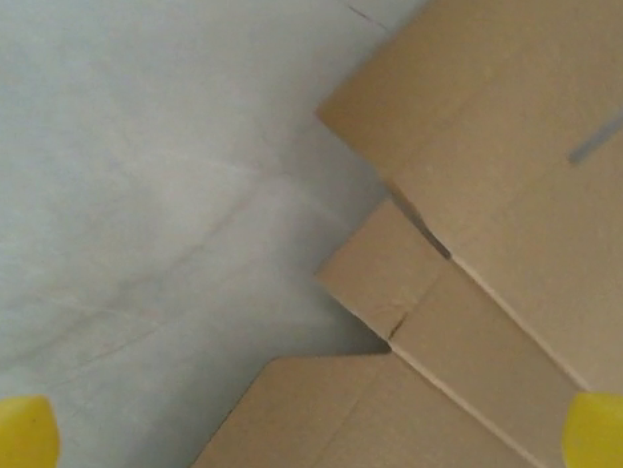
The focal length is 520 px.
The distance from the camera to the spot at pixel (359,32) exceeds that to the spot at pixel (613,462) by 12.1 cm.
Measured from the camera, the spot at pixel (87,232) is 17.0 cm away.
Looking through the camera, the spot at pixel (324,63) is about 19.7 cm away.
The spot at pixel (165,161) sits 17.8 cm from the camera.
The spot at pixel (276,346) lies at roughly 19.5 cm from the camera.
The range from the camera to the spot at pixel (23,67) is 16.2 cm.
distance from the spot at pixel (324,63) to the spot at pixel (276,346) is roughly 10.8 cm
